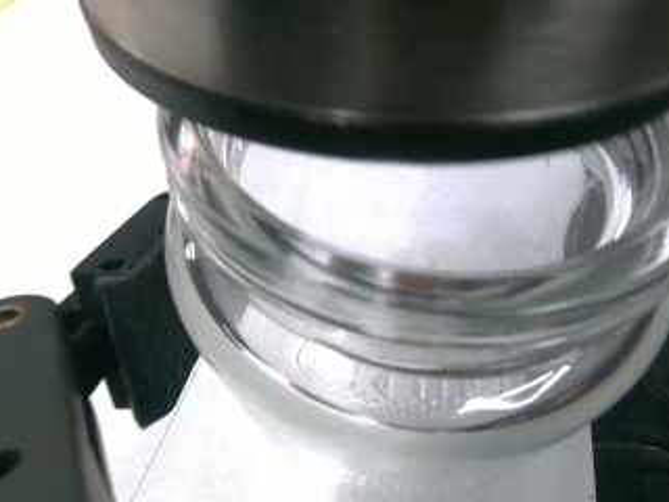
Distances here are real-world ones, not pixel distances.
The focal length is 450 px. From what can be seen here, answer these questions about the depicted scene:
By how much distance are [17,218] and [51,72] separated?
159 mm

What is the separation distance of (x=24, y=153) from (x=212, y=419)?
22.9 cm

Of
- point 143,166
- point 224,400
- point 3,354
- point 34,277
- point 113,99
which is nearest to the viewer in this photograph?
point 3,354

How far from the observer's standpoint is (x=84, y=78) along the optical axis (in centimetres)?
37.3

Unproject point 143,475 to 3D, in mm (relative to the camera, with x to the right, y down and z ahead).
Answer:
(-82, 97, 201)

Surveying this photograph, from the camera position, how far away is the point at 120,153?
32.1 centimetres

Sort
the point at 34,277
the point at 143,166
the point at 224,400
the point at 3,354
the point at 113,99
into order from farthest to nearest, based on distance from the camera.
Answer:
the point at 113,99
the point at 143,166
the point at 34,277
the point at 224,400
the point at 3,354

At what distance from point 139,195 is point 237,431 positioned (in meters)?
0.166

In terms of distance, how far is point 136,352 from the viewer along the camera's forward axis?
79 mm

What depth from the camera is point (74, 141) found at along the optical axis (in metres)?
0.326

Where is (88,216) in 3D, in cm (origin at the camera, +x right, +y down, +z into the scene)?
(-14.8, -2.1, 28.6)

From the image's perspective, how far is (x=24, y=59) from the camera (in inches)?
15.17

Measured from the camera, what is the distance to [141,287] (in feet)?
0.253

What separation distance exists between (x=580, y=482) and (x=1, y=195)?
1.187 feet

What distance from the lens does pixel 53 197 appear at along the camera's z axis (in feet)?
0.965

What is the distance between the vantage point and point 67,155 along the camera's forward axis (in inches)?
12.50

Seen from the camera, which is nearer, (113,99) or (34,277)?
(34,277)

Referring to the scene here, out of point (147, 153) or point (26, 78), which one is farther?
point (26, 78)

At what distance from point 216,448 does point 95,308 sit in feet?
0.508

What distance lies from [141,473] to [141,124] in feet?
0.794

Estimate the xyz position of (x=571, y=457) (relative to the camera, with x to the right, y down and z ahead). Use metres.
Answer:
(0.117, 0.101, 0.212)

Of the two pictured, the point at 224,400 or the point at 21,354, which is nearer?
the point at 21,354

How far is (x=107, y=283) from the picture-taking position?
74 millimetres
